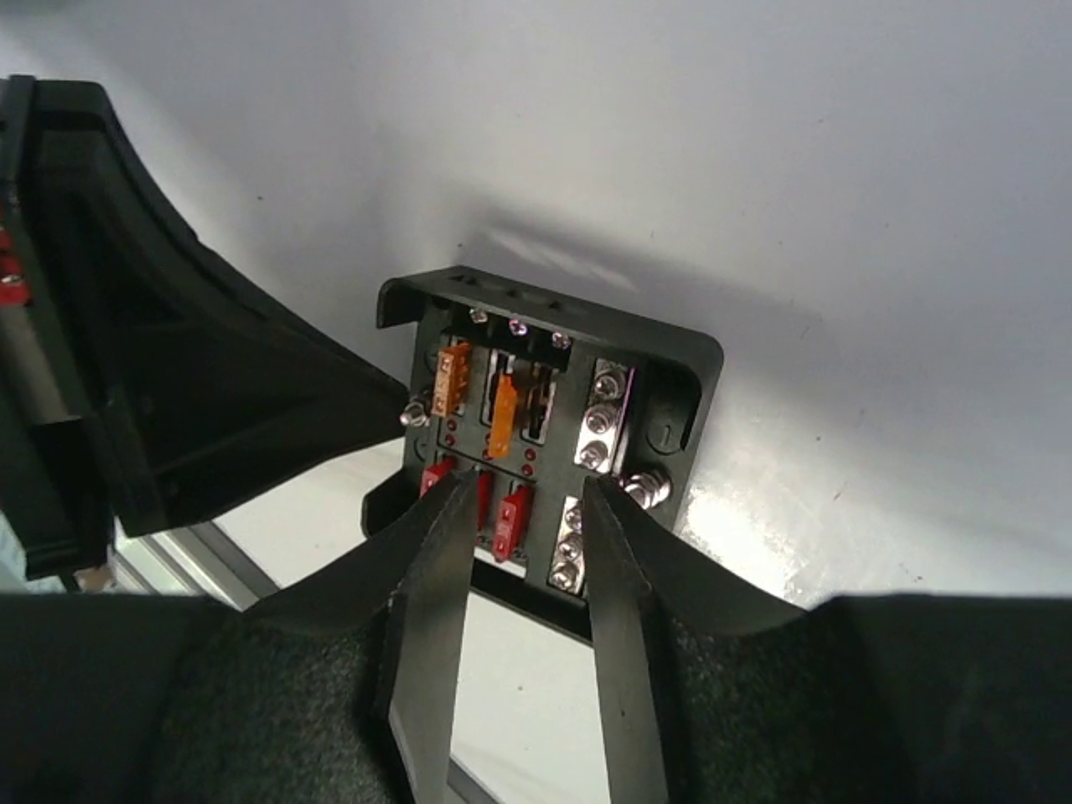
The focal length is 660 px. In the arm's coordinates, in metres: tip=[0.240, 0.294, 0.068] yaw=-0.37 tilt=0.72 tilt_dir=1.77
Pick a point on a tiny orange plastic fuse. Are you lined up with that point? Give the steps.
Tiny orange plastic fuse: pixel (508, 394)
Where the gripper would land if lowered vertically: (564, 448)
Gap right in the image ≈ -0.014 m
Gap up in the image ≈ 0.014 m
Image right, in the arm's axes = (cos(yaw), sin(yaw)) = (cos(-0.37), sin(-0.37)) = (0.932, -0.362)
Image up, in the arm's axes = (-sin(yaw), cos(yaw)) = (0.362, 0.932)
Move = gap right × image right + gap up × image up = -0.014 × (0.932, -0.362) + 0.014 × (0.362, 0.932) = (-0.008, 0.018) m
New position = tip + move = (0.240, 0.294) + (-0.008, 0.018) = (0.232, 0.312) m
Distance to move = √((-0.008)² + 0.018²) = 0.01970 m
Lined up (within 0.02 m)? 0.01970 < 0.02, so yes
